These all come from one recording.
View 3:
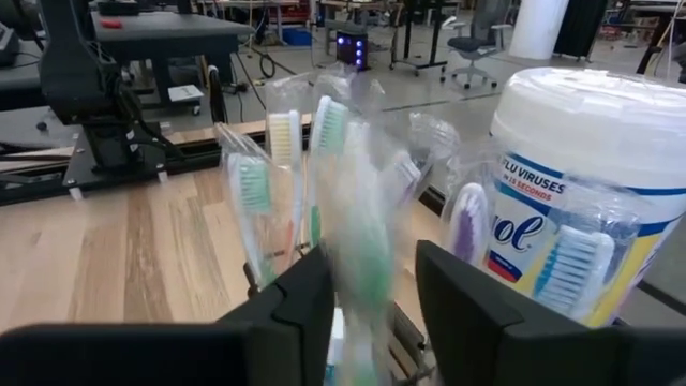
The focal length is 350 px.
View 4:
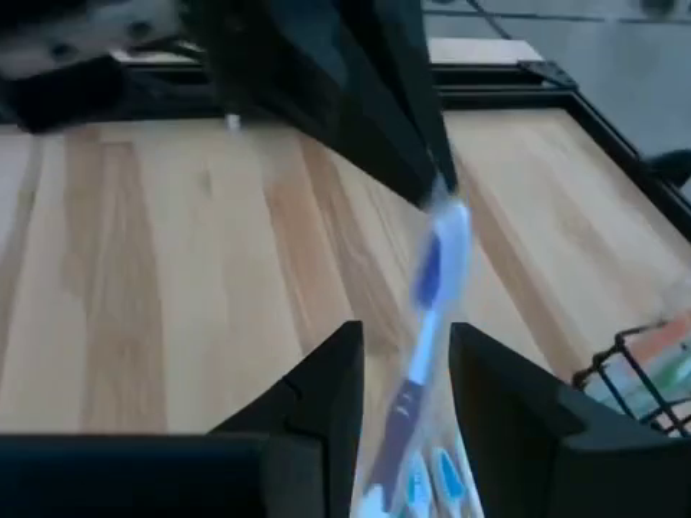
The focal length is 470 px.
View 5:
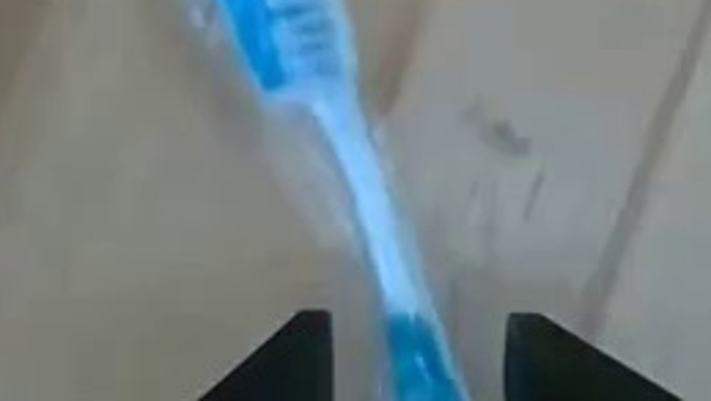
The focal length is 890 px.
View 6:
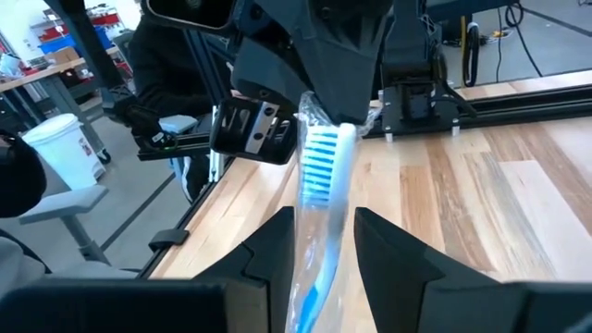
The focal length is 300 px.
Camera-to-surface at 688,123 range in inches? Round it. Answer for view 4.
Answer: ~97 inches
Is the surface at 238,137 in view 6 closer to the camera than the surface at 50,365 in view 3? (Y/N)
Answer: N
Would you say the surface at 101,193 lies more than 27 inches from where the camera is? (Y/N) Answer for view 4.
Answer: N
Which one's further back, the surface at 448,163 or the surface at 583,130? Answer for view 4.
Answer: The surface at 583,130
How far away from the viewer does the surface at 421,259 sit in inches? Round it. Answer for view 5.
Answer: ~5 inches
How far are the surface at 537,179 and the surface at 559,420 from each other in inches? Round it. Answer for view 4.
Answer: ~18 inches
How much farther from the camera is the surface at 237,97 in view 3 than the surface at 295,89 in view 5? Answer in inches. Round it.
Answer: 138 inches
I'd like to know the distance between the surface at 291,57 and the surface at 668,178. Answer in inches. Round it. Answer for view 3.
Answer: ~210 inches
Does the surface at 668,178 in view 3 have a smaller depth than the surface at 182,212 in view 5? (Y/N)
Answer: N
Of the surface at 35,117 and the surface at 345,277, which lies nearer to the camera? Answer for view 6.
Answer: The surface at 345,277
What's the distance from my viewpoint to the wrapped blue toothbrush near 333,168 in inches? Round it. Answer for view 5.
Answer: ~5 inches
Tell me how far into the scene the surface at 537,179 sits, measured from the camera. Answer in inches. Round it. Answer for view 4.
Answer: ~19 inches
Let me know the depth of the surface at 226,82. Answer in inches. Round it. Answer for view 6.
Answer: ~22 inches
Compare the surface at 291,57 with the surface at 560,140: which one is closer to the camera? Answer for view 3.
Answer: The surface at 560,140
